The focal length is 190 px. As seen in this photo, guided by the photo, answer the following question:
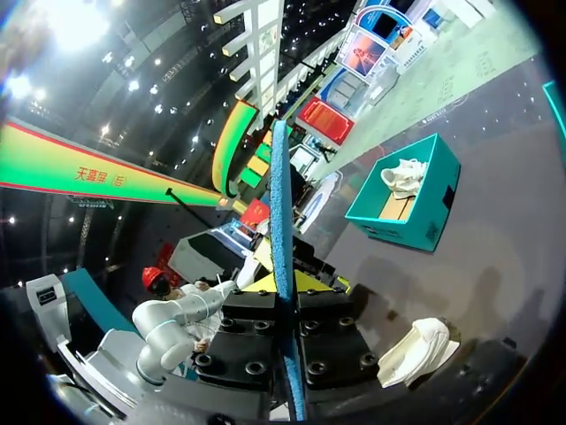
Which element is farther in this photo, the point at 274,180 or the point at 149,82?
the point at 149,82

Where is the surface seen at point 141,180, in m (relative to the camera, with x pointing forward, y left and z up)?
(4.960, 4.981, 0.800)

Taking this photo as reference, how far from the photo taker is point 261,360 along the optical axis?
0.169ft

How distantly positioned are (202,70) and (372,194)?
269.57 inches

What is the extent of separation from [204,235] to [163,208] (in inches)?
111.41

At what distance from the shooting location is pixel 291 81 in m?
7.587

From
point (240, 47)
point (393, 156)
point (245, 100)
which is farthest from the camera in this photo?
point (245, 100)

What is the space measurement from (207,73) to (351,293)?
7.227 meters

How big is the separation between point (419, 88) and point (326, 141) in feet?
15.360

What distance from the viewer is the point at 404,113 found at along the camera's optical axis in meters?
2.920

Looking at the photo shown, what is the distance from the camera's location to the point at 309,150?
24.972ft

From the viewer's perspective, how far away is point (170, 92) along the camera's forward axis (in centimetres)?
436.0

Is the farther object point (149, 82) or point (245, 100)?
point (245, 100)

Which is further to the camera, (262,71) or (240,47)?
(262,71)

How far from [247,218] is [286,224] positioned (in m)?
7.616

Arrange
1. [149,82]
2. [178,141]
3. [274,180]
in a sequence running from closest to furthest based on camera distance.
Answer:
[274,180] < [149,82] < [178,141]

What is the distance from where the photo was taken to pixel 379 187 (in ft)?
2.397

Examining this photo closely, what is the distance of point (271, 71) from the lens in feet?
22.602

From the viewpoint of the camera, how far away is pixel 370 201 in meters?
0.725

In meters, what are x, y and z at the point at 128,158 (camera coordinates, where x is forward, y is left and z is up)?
(4.415, 5.219, 1.503)

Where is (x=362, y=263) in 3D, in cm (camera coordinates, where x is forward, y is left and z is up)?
(64.7, -28.7, -22.7)

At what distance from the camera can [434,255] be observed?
1.148 ft

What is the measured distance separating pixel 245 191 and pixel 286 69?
615.2 centimetres
